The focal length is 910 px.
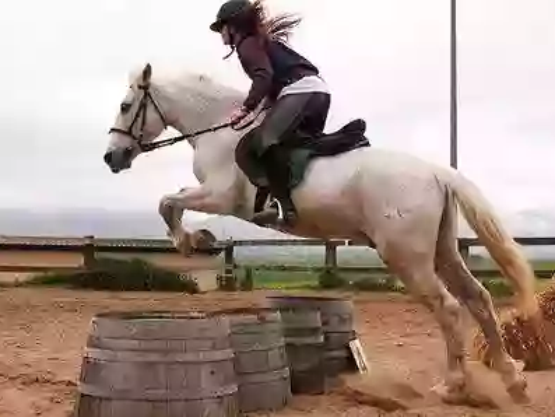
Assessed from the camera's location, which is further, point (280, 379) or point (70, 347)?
point (70, 347)

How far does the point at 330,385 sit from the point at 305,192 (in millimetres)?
1231

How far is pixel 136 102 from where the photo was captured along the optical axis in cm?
558

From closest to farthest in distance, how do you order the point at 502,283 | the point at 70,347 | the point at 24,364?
the point at 24,364, the point at 70,347, the point at 502,283

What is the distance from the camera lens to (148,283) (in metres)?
17.1

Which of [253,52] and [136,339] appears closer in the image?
[136,339]

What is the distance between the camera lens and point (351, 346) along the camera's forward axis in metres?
5.60

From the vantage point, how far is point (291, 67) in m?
5.17

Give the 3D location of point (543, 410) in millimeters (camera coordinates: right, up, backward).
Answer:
(1386, -1055, -4763)

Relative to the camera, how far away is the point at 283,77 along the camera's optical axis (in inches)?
203

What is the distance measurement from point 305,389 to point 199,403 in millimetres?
1326

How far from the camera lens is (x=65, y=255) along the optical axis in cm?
1886

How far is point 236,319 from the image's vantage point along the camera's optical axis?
4.61 metres

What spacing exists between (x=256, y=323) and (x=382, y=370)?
6.32ft

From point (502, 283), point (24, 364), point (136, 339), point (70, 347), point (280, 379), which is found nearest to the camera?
point (136, 339)

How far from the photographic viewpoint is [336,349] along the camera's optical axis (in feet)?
18.0

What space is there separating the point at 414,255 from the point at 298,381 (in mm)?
1017

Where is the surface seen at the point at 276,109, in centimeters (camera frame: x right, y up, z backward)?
(-1, 54, -499)

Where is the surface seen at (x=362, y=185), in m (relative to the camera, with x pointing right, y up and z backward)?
(0.46, 0.12, -4.88)

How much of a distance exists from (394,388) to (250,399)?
1.08m

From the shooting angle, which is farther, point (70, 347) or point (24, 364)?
point (70, 347)

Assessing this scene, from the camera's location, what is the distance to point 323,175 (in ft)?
16.2

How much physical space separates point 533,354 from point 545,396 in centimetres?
126
